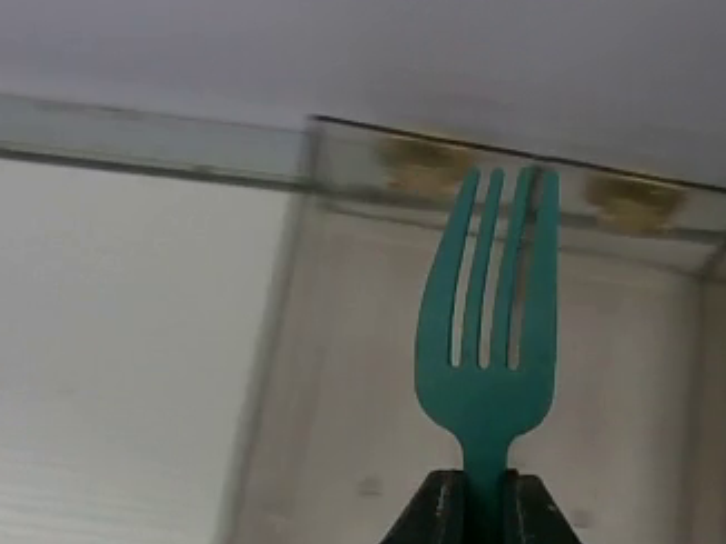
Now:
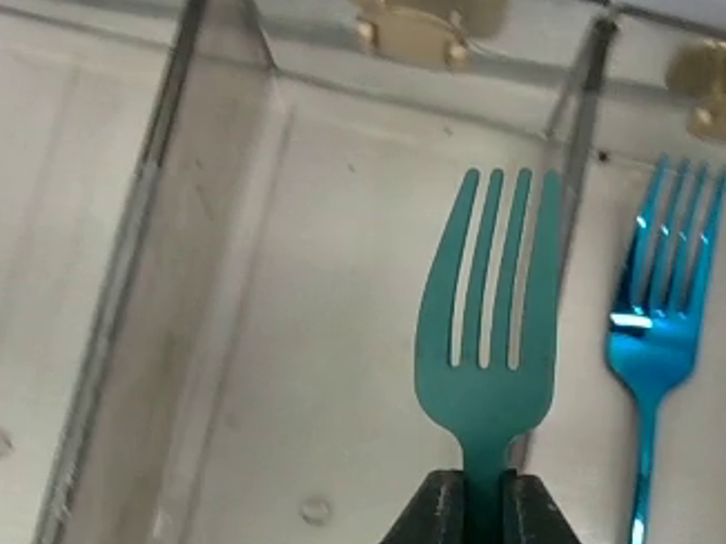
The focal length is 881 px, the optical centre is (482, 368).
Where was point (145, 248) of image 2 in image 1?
hidden
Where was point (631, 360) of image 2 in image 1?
out of view
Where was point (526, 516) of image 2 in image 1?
on the gripper
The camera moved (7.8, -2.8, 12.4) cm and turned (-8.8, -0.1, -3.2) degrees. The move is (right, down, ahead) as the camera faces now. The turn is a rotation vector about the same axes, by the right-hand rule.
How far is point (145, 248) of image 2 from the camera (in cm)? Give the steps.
In image 1: hidden, so can't triangulate
Depth by eye ≈ 16.7 cm
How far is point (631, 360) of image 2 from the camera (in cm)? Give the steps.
In image 1: out of view, so can't triangulate
Depth by eye ≈ 22.4 cm
